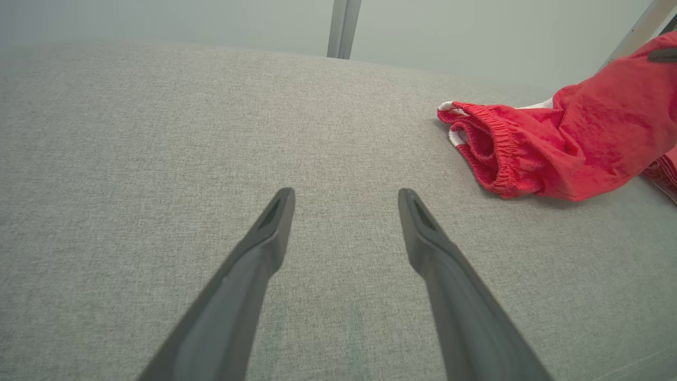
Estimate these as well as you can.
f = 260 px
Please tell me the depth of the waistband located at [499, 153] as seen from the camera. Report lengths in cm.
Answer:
Depth: 23.1 centimetres.
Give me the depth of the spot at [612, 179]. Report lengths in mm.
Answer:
Close to 244 millimetres.
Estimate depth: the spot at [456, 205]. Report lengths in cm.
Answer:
About 23.1 centimetres from the camera.
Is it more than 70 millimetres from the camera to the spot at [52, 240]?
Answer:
yes
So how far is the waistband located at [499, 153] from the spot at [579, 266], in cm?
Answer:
12.2 centimetres or so.
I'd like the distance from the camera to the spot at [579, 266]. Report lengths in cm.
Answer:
Roughly 21.9 centimetres.
